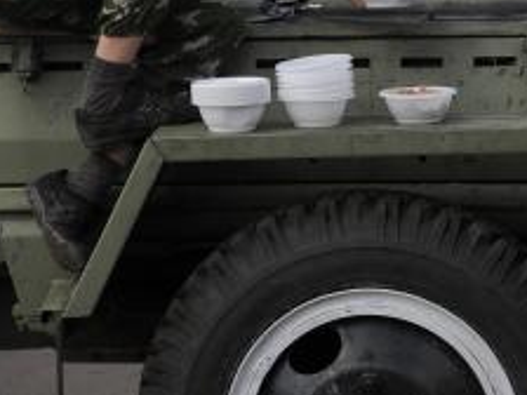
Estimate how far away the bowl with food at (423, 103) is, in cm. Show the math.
Opposite edges: (380, 97), (456, 93)
Physical span ≈ 15.8 cm
Apparent span = √((456 − 380)² + (97 − 93)²) = 76 px
Focal length ≈ 2030 px
Depth = focal length × physical span / apparent span = 2030 × 15.8 / 76 = 422.0 cm
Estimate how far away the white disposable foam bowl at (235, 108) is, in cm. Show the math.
Opposite edges: (189, 98), (271, 98)
Physical span ≈ 16.8 cm
Apparent span = 271 − 189 = 82 px
Depth = focal length × physical span / apparent span = 2030 × 16.8 / 82 = 415.9 cm
